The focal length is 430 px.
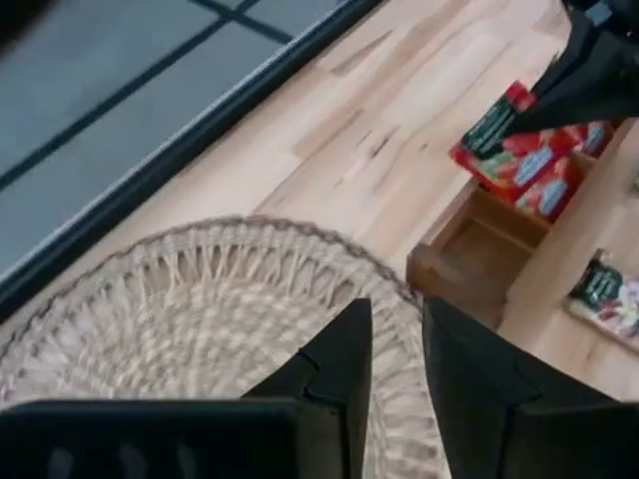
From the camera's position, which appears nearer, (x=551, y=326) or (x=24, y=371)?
(x=551, y=326)

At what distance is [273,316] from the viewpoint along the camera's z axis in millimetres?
343

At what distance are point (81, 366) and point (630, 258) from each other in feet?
1.449

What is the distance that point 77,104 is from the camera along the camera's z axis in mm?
1896

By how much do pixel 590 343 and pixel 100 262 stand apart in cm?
40.8

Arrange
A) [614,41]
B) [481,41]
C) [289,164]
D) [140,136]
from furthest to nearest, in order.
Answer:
1. [140,136]
2. [481,41]
3. [289,164]
4. [614,41]

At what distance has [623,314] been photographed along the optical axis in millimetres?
299

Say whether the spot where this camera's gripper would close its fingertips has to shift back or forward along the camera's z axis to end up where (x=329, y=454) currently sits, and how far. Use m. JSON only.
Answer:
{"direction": "back", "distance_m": 0.062}

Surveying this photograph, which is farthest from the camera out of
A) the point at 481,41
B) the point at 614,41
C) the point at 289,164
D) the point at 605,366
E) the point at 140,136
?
the point at 140,136

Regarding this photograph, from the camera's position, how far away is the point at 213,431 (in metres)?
0.036

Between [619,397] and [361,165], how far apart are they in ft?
0.928

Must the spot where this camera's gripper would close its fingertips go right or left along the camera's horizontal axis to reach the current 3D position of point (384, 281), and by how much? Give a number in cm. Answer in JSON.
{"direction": "right", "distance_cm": 3.2}

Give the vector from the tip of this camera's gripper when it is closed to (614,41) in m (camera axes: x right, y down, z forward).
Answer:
(0.153, -0.137, 0.130)

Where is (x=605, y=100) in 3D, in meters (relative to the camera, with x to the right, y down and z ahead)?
(0.178, -0.087, 0.253)

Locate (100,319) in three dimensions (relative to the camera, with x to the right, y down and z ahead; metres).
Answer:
(-0.176, 0.065, 0.365)

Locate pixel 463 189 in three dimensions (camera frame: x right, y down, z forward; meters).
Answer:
(0.112, -0.039, 0.326)

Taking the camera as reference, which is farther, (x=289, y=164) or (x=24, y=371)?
(x=289, y=164)

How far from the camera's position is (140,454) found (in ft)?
0.123

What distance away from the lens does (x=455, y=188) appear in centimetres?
38.7

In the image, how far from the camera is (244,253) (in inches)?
14.86

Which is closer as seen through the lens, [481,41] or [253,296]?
[253,296]

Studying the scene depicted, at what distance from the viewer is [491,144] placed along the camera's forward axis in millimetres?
295

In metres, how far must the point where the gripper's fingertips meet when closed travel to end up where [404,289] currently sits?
0.236

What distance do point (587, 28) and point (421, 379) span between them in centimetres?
25.6

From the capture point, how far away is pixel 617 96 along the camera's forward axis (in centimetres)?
25.0

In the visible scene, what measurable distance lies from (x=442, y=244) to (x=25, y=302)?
1.156ft

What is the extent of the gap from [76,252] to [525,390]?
42.3cm
